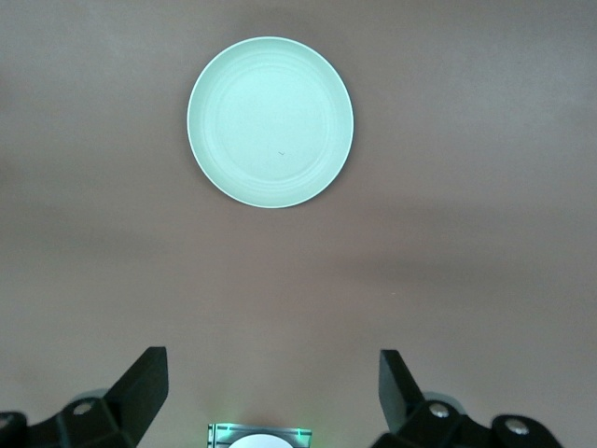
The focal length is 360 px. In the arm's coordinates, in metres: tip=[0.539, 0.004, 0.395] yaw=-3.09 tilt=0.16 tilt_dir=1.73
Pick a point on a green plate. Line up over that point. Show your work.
Green plate: pixel (270, 123)
Going straight down, the gripper lands at: (286, 195)
Error right in the picture ≈ -0.019 m
Error up in the picture ≈ 0.102 m
Picture right, in the arm's axes = (cos(yaw), sin(yaw)) = (cos(-3.09), sin(-3.09)) = (-0.999, -0.052)
Picture up, in the arm's axes = (-sin(yaw), cos(yaw)) = (0.052, -0.999)
Move = error right · picture right + error up · picture up = -0.019 · (-0.999, -0.052) + 0.102 · (0.052, -0.999) = (0.024, -0.101) m
Goal = tip + move = (0.539, 0.004) + (0.024, -0.101) = (0.563, -0.097) m
Length of the move = √(0.024² + (-0.101)²) = 0.104 m
Lined up already (within 0.02 m)? 0.104 ≥ 0.02, so no
